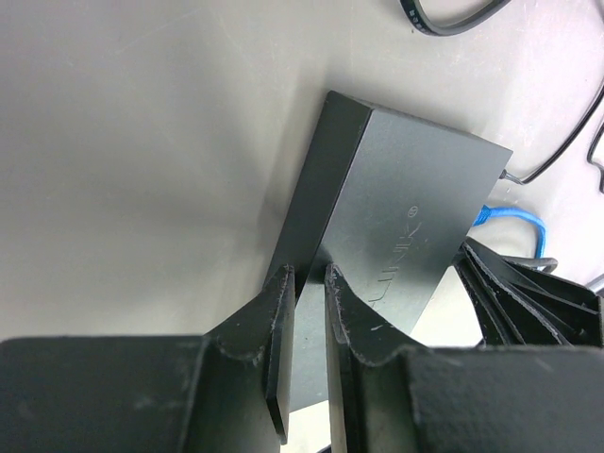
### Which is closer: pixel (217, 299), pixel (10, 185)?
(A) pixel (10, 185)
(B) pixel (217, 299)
(A) pixel (10, 185)

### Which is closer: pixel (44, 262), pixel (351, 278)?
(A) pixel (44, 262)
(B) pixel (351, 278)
(A) pixel (44, 262)

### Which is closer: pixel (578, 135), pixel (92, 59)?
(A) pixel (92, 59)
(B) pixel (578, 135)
(A) pixel (92, 59)

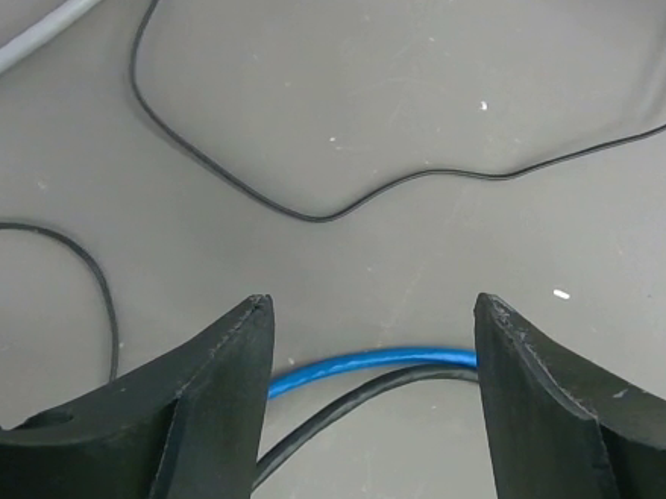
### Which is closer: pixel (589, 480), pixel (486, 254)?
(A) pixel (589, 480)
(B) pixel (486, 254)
(A) pixel (589, 480)

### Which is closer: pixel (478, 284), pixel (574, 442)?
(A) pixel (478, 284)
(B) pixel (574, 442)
(B) pixel (574, 442)

